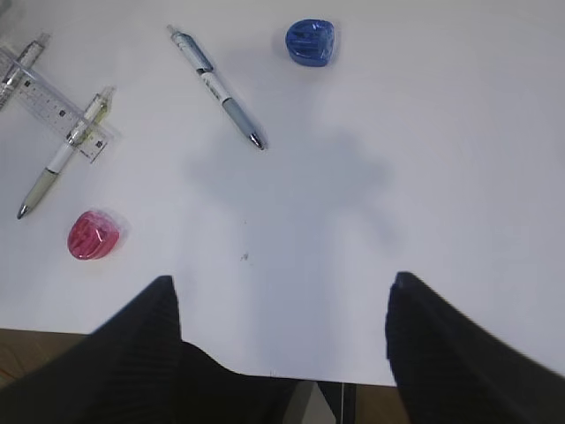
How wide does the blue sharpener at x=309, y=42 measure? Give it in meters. 0.044 meters
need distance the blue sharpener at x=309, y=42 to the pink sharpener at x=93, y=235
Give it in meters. 0.253 meters
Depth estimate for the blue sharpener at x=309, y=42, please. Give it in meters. 0.375 meters
